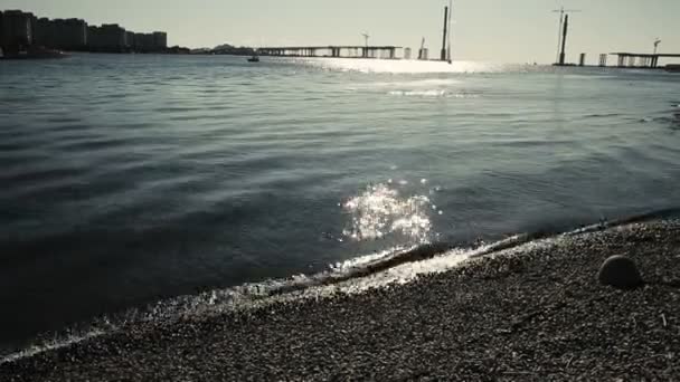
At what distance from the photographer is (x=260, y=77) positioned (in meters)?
66.7

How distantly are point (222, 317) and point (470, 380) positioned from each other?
240 centimetres

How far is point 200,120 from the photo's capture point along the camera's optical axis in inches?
797

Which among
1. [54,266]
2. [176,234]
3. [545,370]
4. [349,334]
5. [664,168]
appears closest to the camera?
[545,370]

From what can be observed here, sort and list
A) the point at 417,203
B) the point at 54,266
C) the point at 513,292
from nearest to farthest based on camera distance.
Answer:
the point at 513,292
the point at 54,266
the point at 417,203

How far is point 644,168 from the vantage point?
1275cm

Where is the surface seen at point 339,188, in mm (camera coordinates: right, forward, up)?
(-11, 10094, 57)

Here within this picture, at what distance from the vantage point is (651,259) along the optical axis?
5.74 meters

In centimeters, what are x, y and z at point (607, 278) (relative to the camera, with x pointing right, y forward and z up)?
(271, 496, -89)

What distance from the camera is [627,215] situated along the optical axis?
336 inches

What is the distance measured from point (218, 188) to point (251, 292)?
4.73 meters

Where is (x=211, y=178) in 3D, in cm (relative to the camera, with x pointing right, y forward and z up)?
(-277, 1063, 28)

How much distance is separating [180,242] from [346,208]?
2.98 meters

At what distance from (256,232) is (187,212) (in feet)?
5.18

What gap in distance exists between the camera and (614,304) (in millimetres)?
4496

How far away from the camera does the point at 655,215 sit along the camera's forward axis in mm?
8508

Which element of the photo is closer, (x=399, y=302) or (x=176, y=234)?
(x=399, y=302)

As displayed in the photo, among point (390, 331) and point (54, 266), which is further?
point (54, 266)

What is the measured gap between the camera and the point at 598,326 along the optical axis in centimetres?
410

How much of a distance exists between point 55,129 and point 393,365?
55.7 ft

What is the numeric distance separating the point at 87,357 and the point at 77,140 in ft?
40.8

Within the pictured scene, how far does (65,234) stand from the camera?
7.23 metres

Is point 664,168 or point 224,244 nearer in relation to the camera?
point 224,244
